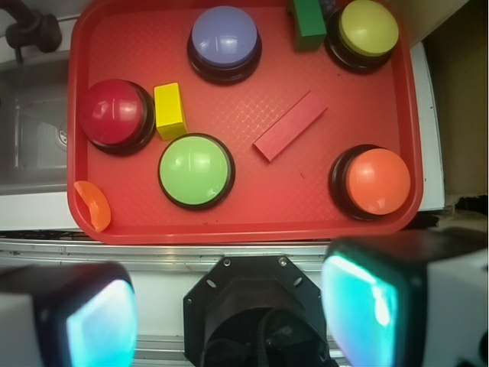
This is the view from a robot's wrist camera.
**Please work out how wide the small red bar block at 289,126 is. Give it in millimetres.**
Approximately 29mm.

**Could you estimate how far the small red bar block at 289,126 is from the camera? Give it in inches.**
Around 11.2in.

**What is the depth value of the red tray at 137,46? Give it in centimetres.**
30.0cm or so.

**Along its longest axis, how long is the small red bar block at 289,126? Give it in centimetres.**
Roughly 9.4cm.

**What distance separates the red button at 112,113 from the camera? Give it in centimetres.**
26.2cm from the camera.

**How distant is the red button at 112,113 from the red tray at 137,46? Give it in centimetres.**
The distance is about 10.3cm.

